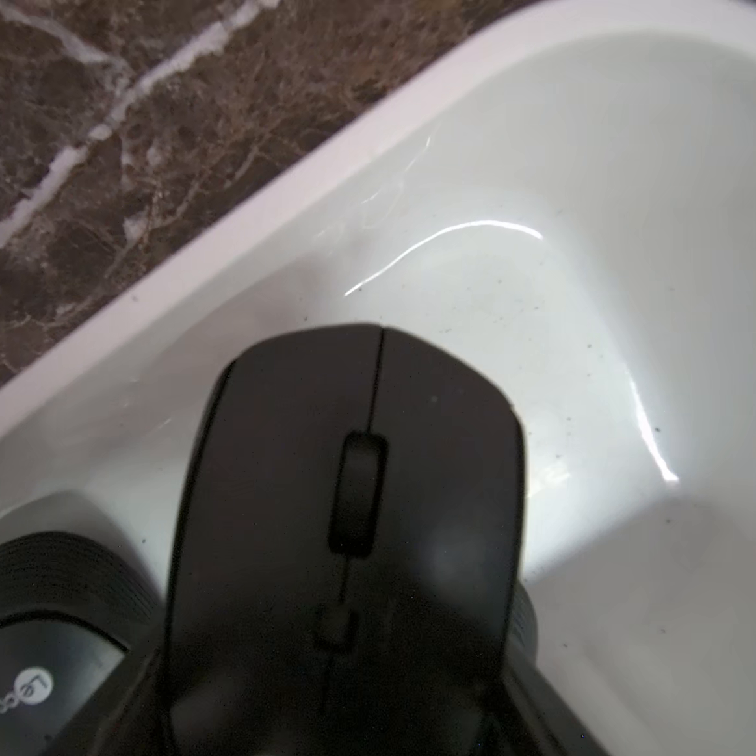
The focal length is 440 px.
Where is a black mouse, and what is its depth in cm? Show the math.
Location: (270, 643)
Opposite edges: (174, 543), (517, 571)
Size in pixels = √((517 − 174)² + (571 − 543)²) = 344 px
True size ≈ 5.1 cm
Depth = focal length × true size / size in pixels = 440 × 5.1 / 344 = 6.5 cm
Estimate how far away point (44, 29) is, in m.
0.12
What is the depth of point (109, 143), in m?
0.12
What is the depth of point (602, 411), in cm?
13.0
